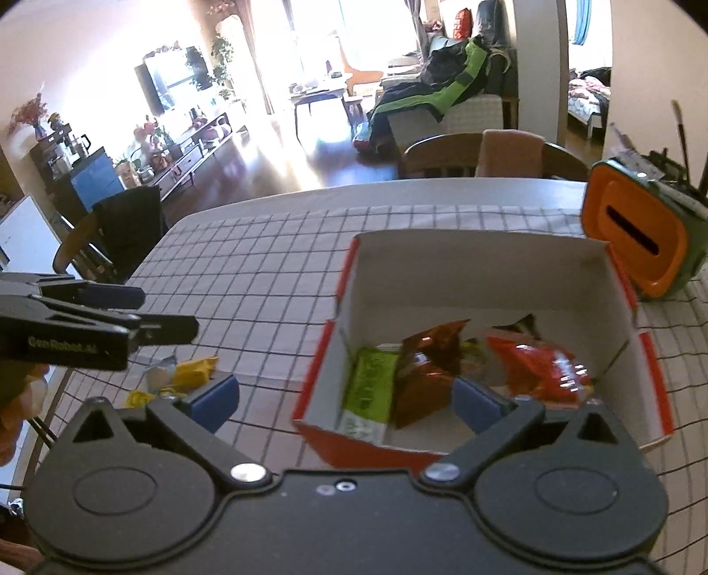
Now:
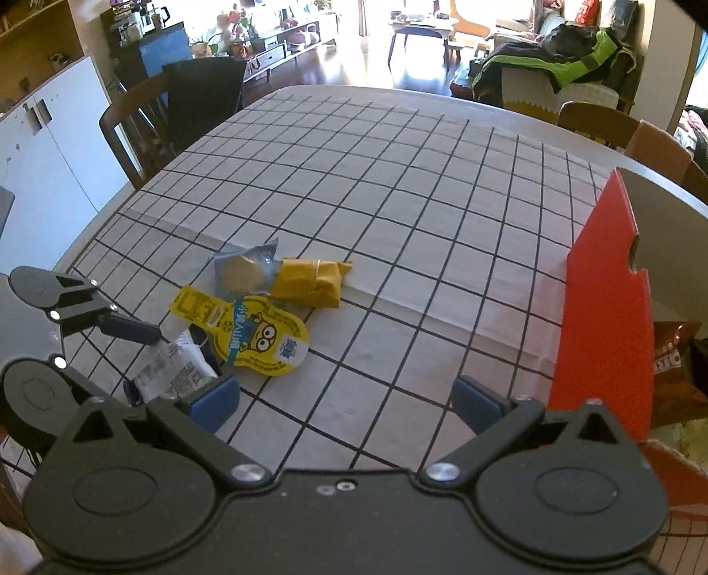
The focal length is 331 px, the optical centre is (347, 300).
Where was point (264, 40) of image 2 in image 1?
[180, 145]
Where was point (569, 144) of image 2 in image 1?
[397, 195]
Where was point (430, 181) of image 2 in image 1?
[269, 280]
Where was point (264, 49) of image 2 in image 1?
[182, 154]
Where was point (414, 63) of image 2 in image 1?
[321, 128]
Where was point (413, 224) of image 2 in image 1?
[255, 318]
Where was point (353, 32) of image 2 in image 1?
[262, 112]
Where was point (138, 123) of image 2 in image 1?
[87, 253]
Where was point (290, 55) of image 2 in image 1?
[208, 153]
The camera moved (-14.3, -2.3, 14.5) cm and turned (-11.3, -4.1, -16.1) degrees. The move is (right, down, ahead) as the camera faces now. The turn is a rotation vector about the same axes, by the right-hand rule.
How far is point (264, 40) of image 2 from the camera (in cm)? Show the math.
Same point in image 1: (180, 145)
Lens distortion: too large to triangulate
Depth ≈ 219.0 cm
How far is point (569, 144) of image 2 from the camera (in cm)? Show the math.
Same point in image 1: (397, 195)
Lens distortion: too large to triangulate
Depth ≈ 37.4 cm
